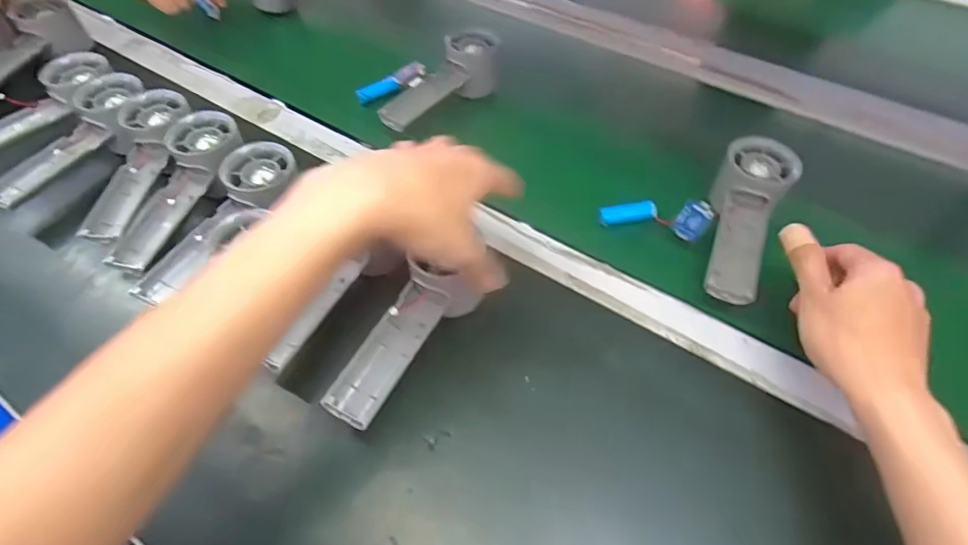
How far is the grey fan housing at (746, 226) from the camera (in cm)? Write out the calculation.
Opposite edges: (771, 138), (713, 297)
Real span ≈ 14.2 cm
Span in pixels = √((771 − 713)² + (297 − 138)²) = 169 px
Focal length ≈ 500 px
Distance from the camera = focal length × real span ÷ span in pixels = 500 × 14.2 ÷ 169 = 42.0 cm
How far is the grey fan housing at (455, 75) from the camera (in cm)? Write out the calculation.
Opposite edges: (378, 109), (498, 58)
Real span ≈ 14.3 cm
Span in pixels = √((498 − 378)² + (109 − 58)²) = 130 px
Distance from the camera = focal length × real span ÷ span in pixels = 500 × 14.3 ÷ 130 = 55.0 cm
